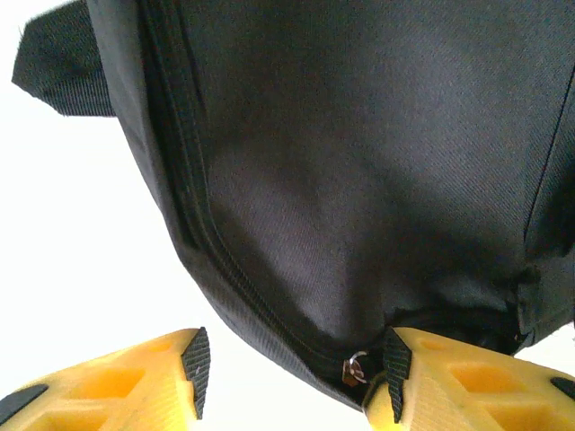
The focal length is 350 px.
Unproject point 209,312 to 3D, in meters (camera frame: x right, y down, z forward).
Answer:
(-0.050, 0.059, 0.214)

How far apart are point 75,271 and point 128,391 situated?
12.5cm

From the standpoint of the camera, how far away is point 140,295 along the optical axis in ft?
0.631

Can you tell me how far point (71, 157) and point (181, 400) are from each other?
0.132m

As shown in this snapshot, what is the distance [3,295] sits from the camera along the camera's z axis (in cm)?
16.3

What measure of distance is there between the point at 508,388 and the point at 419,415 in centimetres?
1.8

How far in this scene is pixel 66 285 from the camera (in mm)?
174

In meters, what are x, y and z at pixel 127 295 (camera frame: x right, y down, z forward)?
(-0.089, 0.043, 0.189)

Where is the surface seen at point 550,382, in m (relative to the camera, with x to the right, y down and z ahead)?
(0.047, 0.030, 0.062)

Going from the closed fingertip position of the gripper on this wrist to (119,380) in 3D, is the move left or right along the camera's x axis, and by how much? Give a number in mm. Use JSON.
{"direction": "left", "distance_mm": 38}

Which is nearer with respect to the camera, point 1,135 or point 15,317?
point 1,135

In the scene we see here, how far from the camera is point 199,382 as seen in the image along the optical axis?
0.282ft

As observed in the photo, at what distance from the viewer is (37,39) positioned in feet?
0.442

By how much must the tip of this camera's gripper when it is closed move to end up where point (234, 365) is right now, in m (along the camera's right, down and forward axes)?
(-0.040, 0.067, 0.142)

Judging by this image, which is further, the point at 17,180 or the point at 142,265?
the point at 142,265

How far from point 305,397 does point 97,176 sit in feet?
0.735

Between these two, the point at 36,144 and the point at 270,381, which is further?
the point at 270,381

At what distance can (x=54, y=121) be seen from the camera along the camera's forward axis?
0.151 metres

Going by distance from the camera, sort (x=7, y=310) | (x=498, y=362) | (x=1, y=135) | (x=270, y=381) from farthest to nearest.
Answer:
(x=270, y=381), (x=7, y=310), (x=1, y=135), (x=498, y=362)

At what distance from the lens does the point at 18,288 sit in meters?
0.165

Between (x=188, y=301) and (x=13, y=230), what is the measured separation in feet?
0.305

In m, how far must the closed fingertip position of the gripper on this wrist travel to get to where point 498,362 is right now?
0.047

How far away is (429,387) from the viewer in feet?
0.212

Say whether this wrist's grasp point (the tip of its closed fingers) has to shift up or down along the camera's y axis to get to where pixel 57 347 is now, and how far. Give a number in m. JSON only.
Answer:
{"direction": "down", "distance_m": 0.035}

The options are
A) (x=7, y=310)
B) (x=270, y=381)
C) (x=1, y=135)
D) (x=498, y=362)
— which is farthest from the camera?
(x=270, y=381)

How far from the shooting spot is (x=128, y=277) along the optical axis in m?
0.186

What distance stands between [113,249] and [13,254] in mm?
41
